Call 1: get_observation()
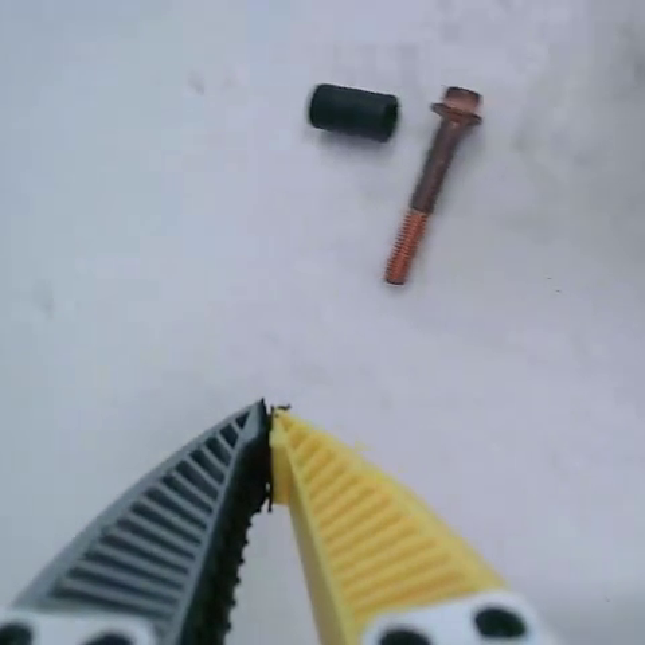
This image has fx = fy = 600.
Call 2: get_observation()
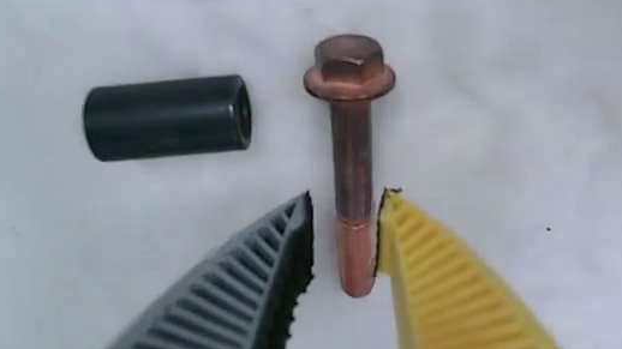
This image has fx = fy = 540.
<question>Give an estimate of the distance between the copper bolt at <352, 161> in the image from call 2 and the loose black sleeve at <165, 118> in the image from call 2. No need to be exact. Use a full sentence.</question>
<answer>The real-world distance between the copper bolt at <352, 161> in the image from call 2 and the loose black sleeve at <165, 118> in the image from call 2 is approximately 0.04 m.</answer>
